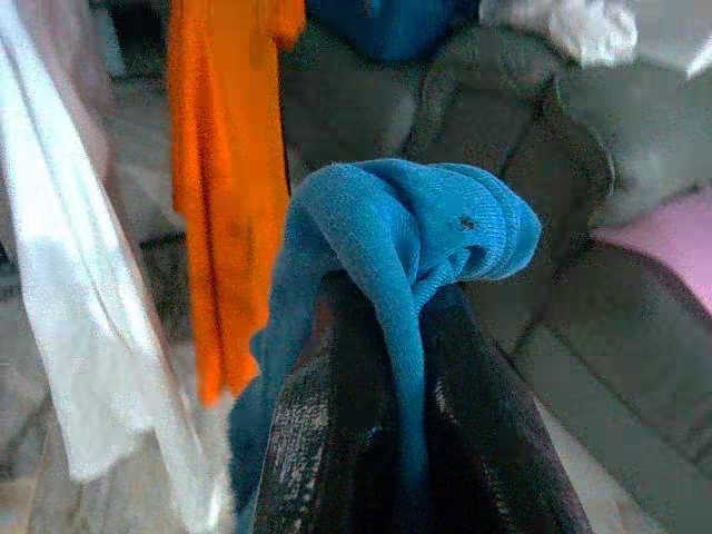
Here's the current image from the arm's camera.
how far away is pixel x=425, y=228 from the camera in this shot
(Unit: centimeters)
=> Maybe 7.9 cm.
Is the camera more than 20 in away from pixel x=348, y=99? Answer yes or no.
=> Yes.
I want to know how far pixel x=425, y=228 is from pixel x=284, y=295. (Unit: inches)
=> The distance is about 1.8 in.
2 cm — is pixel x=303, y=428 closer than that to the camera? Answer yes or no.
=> No.
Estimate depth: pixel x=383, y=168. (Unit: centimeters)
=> I'd estimate 8.6 cm.
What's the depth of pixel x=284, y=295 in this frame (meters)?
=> It's 0.112 m away.
